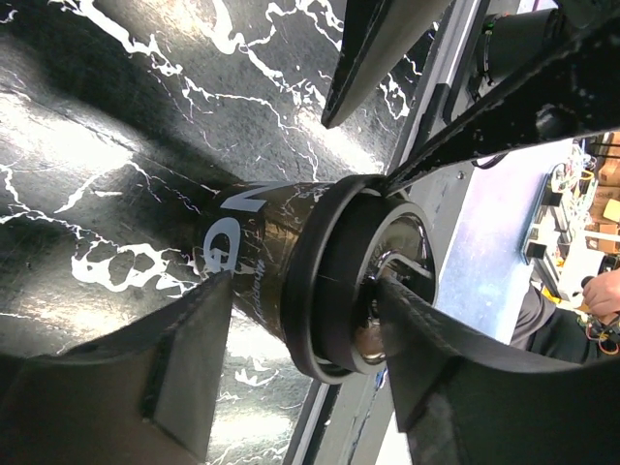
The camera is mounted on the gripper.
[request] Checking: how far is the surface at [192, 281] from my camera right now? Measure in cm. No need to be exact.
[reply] About 21 centimetres.
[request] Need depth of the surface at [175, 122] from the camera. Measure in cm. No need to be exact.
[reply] About 18 centimetres.
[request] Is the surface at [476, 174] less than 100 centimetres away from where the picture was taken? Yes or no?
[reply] Yes.
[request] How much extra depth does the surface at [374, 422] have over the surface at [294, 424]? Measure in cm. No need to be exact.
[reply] About 9 centimetres.
